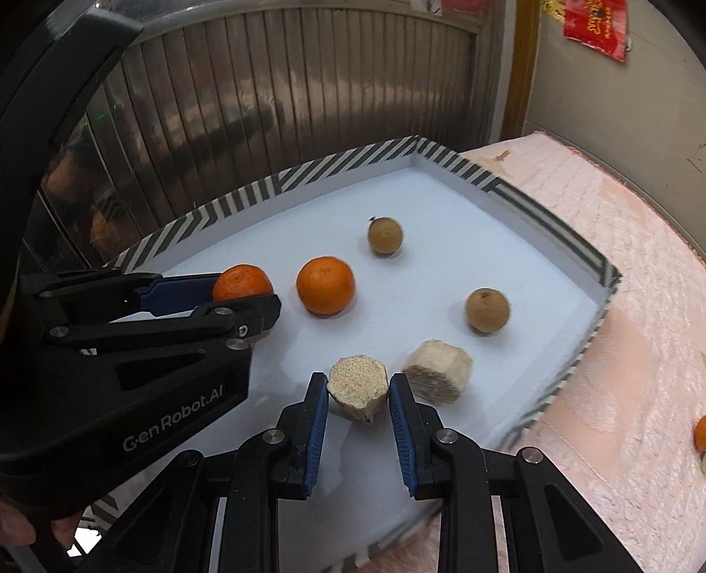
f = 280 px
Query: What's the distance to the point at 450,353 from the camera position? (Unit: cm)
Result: 11.3 cm
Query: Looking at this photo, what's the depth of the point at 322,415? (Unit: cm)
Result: 9.5 cm
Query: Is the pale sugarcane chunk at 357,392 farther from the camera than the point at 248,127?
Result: Nope
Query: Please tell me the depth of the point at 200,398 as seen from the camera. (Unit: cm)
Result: 6.0 cm
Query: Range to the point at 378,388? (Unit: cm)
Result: 10.9 cm
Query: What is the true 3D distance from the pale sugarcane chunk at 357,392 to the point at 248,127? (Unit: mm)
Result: 305 mm
